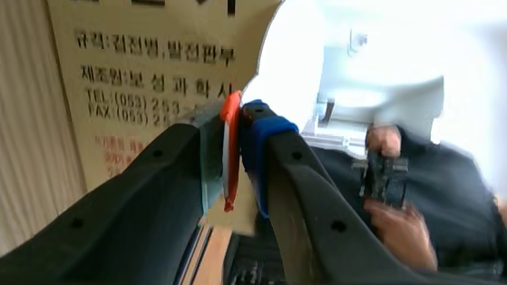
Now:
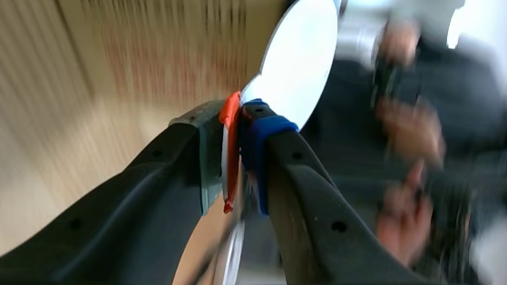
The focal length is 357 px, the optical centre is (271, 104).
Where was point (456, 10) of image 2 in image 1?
[435, 119]
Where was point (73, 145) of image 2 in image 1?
hidden
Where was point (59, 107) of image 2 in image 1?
[49, 202]
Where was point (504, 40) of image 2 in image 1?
[483, 146]
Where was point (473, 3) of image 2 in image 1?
[450, 111]
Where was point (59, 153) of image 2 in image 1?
hidden
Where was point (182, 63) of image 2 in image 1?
hidden
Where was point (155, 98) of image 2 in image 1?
hidden
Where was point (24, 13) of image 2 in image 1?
[35, 113]
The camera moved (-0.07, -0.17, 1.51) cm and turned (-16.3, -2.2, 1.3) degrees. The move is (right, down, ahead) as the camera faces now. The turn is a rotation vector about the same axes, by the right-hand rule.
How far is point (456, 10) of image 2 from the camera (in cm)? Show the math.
In image 1: (435, 119)
Lens distortion: small
Without the rotation = (435, 119) rotated by (16.3, 2.2, -1.3) degrees = (457, 11)
Parallax in x = 457 - 456 = 1 px, too small to triangulate
Depth by eye: about 243.1 cm
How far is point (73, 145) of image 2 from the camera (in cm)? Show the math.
In image 1: hidden, so can't triangulate
Depth by eye: about 17.8 cm
